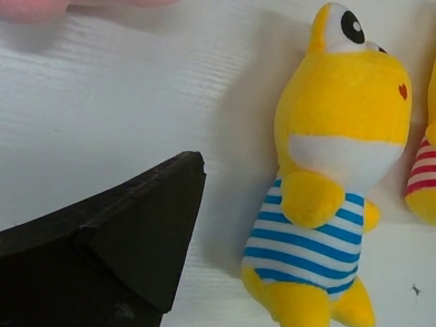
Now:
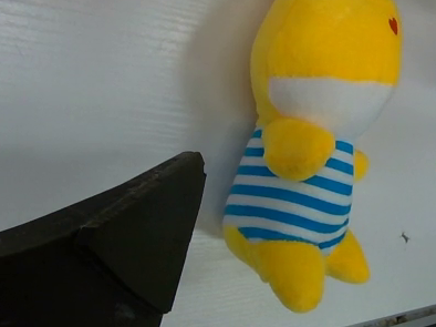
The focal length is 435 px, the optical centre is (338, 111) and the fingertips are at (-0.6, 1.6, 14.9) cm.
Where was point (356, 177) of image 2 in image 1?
[366, 228]
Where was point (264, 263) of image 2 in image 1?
[275, 303]
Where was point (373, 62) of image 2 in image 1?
[383, 124]
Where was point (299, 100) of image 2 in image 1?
[314, 155]
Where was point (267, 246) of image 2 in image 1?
[278, 287]
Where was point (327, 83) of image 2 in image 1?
[339, 141]
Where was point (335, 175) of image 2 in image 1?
[345, 225]
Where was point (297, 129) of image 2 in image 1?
[311, 181]
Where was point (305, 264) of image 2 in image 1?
[313, 306]
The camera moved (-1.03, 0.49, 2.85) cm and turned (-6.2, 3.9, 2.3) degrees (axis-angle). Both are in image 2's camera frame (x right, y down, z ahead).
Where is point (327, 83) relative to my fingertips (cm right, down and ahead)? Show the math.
In image 1: (339, 141)
Lens distortion: small
With the camera's turn undone = (339, 141) rotated by (6.2, -3.9, -2.3) degrees = (310, 94)
Disparity in x = 310 - 327 = -17 px
Pixels from centre = 310 - 338 = -28 px
Depth = (focal length * move right - pixels from centre * move ahead) / disparity = (435 * (-1.03) - (-28) * 2.85) / (-17) = (-448.05 - (-79.8)) / (-17) = -368.25 / (-17) = 21.7 cm
Right of the camera = (x - centre x) * depth / focal length = (327 - 338) * 21.7 / 435 = -0.5 cm
Down from the camera = (y - centre y) * depth / focal length = (83 - 111) * 21.7 / 435 = -1.4 cm
From the fingertips = (right, down, depth) - fingertips = (-0.5, -1.4, 21.7) - (-0.6, 1.6, 14.9) = (0.1, -3.0, 6.8) cm
Would the fingertips close on that exact spot? no
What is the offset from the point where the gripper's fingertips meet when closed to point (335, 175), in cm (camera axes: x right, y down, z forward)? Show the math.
In image 1: (345, 225)
Lens distortion: small
With the camera's turn undone = (345, 225) rotated by (6.2, -3.9, -2.3) degrees = (319, 176)
Disparity in x = 319 - 335 = -16 px
Pixels from centre = 319 - 338 = -19 px
Depth = (focal length * move right - pixels from centre * move ahead) / disparity = (435 * (-1.03) - (-19) * 2.85) / (-16) = (-448.05 - (-54.15)) / (-16) = -393.9 / (-16) = 24.6 cm
Right of the camera = (x - centre x) * depth / focal length = (335 - 338) * 24.6 / 435 = -0.2 cm
Down from the camera = (y - centre y) * depth / focal length = (175 - 111) * 24.6 / 435 = 3.6 cm
From the fingertips = (right, down, depth) - fingertips = (-0.2, 3.6, 24.6) - (-0.6, 1.6, 14.9) = (0.4, 2.0, 9.7) cm
Would the fingertips close on that exact spot? no
